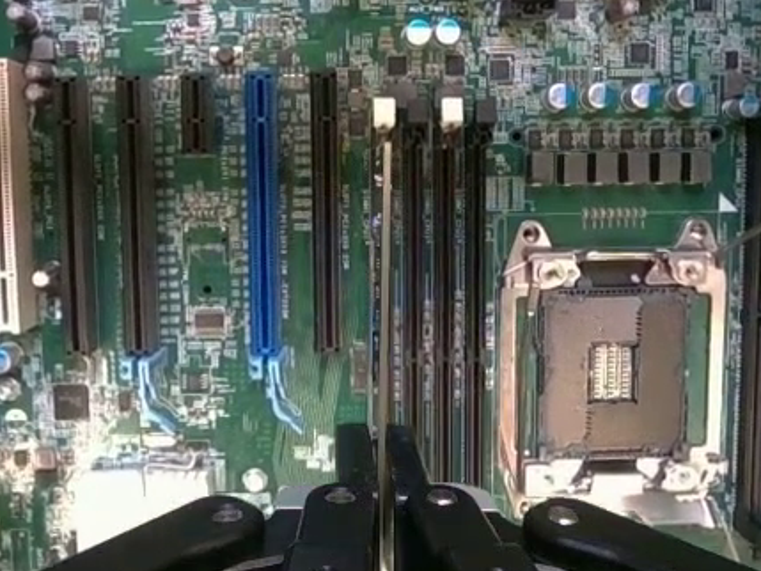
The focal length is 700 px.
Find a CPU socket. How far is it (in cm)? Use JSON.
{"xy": [614, 369], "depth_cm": 23.3}
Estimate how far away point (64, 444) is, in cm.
23.6
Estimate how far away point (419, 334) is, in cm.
23.1
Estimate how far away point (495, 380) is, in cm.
23.4
